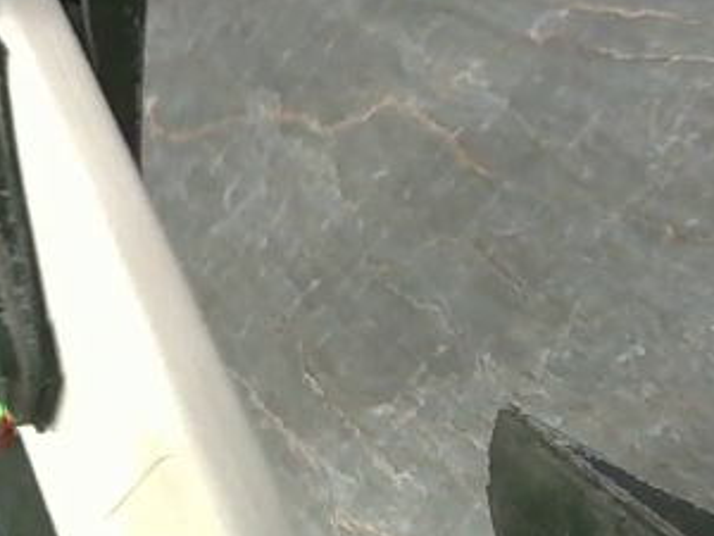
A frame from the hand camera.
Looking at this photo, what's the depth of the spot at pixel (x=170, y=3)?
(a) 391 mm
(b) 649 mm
(b)
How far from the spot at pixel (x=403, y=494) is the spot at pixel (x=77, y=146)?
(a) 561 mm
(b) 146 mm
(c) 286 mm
(c)
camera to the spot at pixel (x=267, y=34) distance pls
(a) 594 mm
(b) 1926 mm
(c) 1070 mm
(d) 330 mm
(a)
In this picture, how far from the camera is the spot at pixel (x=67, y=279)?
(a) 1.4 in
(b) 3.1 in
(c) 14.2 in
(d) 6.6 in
(d)
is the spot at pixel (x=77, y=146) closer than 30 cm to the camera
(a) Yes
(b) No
(a)
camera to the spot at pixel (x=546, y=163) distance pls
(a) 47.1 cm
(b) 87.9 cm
(a)
